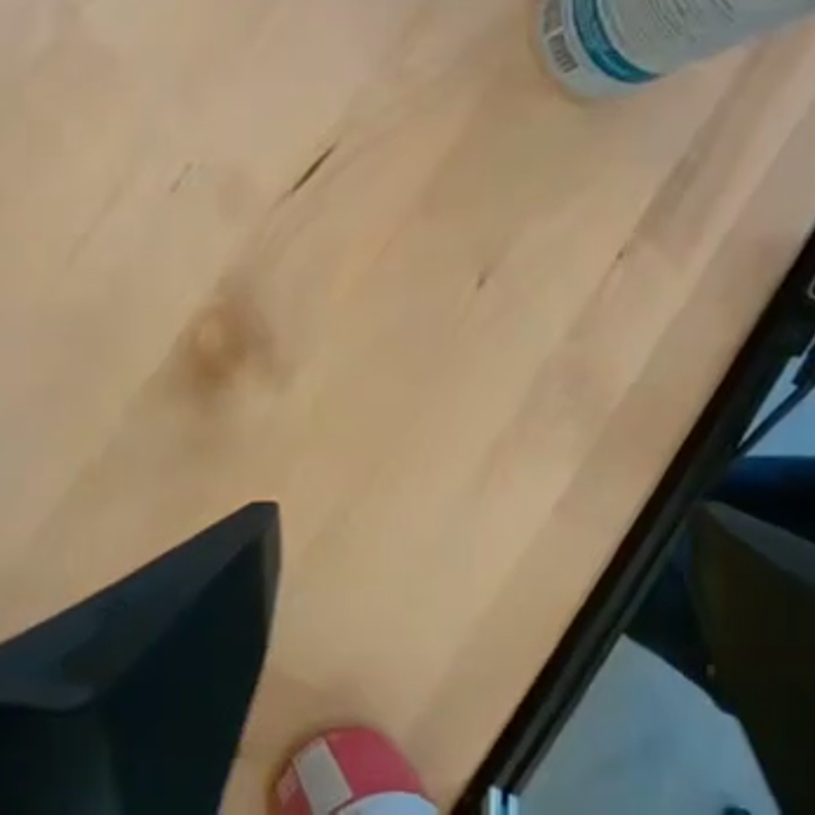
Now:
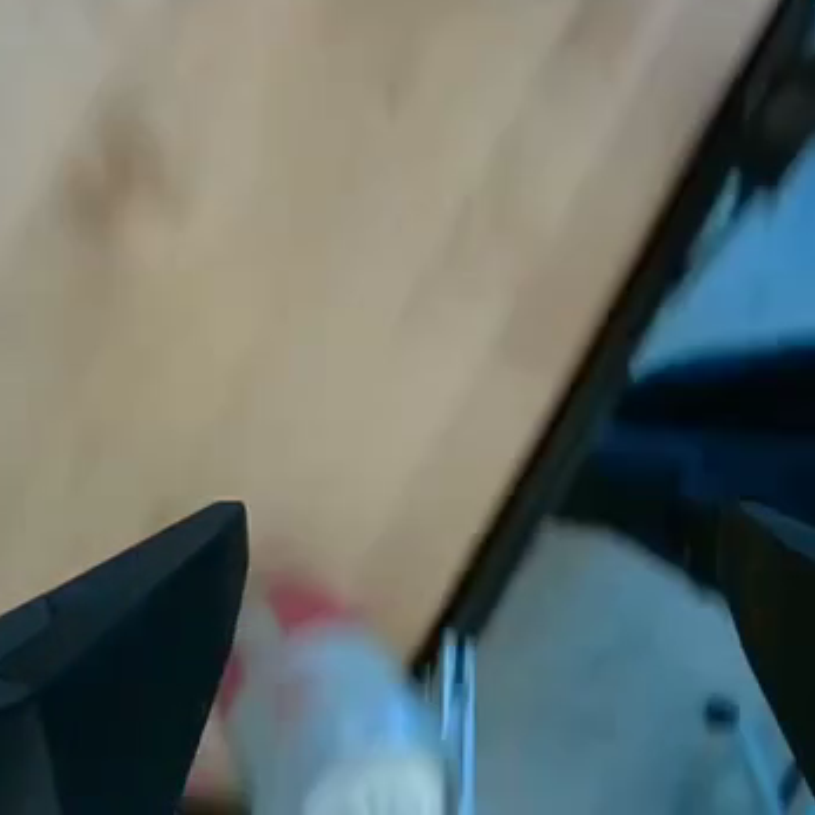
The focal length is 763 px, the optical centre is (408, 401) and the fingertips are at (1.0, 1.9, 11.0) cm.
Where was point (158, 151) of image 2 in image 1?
[269, 327]
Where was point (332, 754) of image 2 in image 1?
out of view
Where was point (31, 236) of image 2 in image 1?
[148, 400]
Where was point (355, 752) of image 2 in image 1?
out of view
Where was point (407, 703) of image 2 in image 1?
out of view
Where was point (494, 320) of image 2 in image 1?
[560, 483]
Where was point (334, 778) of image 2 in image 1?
out of view
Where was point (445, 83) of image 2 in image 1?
[530, 266]
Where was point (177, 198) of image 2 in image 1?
[282, 367]
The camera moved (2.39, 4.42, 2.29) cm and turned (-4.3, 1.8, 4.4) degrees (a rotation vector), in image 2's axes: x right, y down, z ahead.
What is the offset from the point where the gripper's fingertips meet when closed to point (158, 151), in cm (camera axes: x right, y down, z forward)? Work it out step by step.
In image 1: (269, 327)
Lens distortion: small
With the camera's turn undone = (269, 327) rotated by (4.3, -1.8, -4.4) degrees = (235, 280)
Disparity in y = 280 - 151 = 129 px
Pixels from centre = 280 - 401 = -121 px
Depth = (focal length × move down - pixels from centre × move ahead) / disparity = (763 × 4.42 - (-121) × 2.29) / 129 = (3372.46 - (-277.09)) / 129 = 3649.55 / 129 = 28.3 cm
Right of the camera = (x - centre x) × depth / focal length = (158 - 408) × 28.3 / 763 = -9.3 cm
Down from the camera = (y - centre y) × depth / focal length = (151 - 401) × 28.3 / 763 = -9.3 cm
From the fingertips = (right, down, depth) - fingertips = (-9.3, -9.3, 28.3) - (1.0, 1.9, 11.0) = (-10.3, -11.2, 17.3) cm
Between the fingers? no
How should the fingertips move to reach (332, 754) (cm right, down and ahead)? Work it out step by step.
In image 1: out of view, so can't triangulate
Estimated depth ≈ 22.9 cm
Right of the camera = (x - centre x) × depth / focal length = (332 - 408) × 22.9 / 763 = -2.3 cm
Down from the camera = (y - centre y) × depth / focal length = (754 - 401) × 22.9 / 763 = 10.6 cm
From the fingertips = (right, down, depth) - fingertips = (-2.3, 10.6, 22.9) - (1.0, 1.9, 11.0) = (-3.3, 8.7, 11.9) cm
Between the fingers? no
